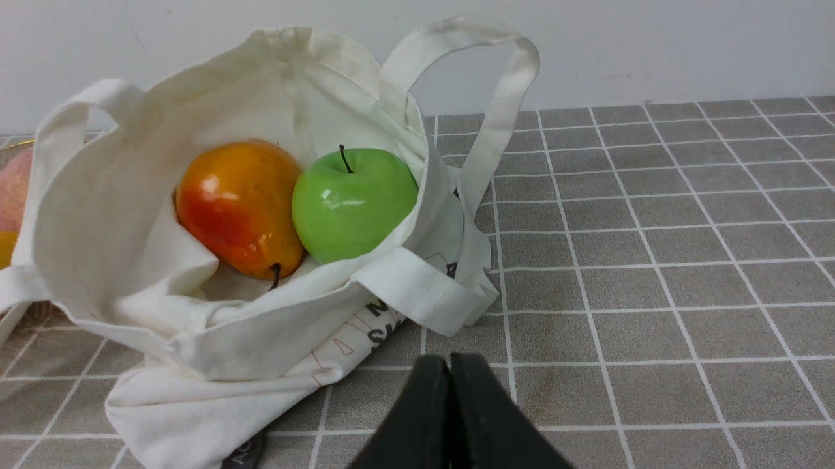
From the gripper camera's point of view, where exactly is the apple? Please answer with x, y, z in centimeters using the axes x right, y up, z backward.
=> -3.5, 2.1, -32.5
